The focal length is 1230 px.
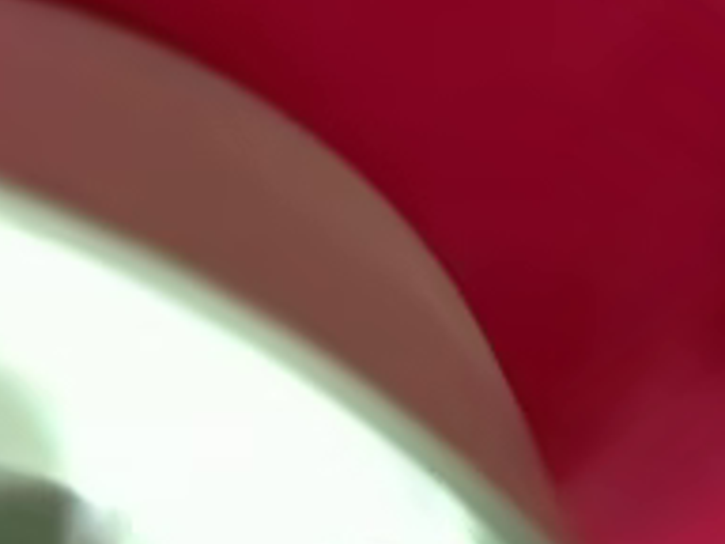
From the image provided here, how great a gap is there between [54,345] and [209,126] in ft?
0.085

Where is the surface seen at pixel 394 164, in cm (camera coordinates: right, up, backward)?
(0.3, 0.9, -10.2)

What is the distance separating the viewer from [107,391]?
0.352 feet

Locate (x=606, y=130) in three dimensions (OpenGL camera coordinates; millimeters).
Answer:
(20, 12, -99)

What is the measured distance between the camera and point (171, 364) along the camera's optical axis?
0.342 ft

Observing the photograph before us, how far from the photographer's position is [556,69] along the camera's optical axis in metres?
0.097

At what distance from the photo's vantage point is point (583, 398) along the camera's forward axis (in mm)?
113

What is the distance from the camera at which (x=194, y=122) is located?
3.53 inches

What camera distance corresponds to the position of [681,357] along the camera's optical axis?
110 millimetres

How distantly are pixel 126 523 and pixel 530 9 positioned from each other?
0.058 meters

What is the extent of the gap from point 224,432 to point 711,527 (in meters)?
0.049

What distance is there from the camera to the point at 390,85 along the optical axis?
9.9cm

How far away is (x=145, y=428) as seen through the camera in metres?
0.109

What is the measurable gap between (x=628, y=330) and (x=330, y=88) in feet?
0.113

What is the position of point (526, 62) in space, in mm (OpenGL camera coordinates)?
(13, 17, -97)

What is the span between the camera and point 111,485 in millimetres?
113
